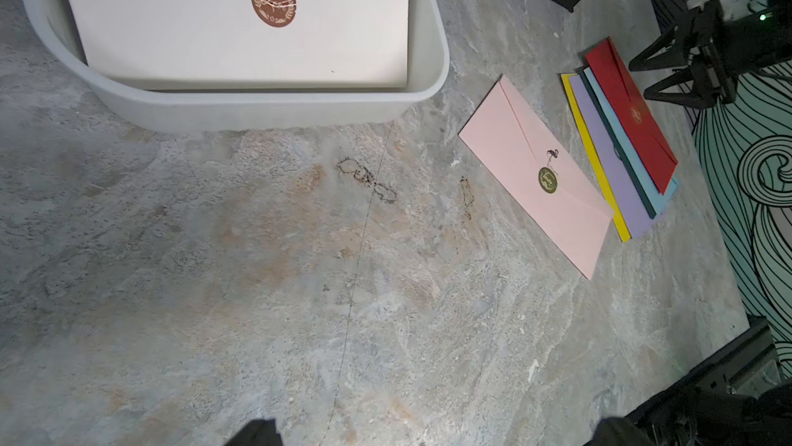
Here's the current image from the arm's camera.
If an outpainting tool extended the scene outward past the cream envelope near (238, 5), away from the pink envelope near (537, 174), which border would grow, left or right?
left

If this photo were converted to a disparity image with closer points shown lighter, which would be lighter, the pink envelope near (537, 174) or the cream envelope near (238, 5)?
the cream envelope

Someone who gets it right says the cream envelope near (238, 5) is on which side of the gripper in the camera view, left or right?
left

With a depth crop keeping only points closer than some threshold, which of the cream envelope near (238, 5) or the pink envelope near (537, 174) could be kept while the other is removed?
the cream envelope

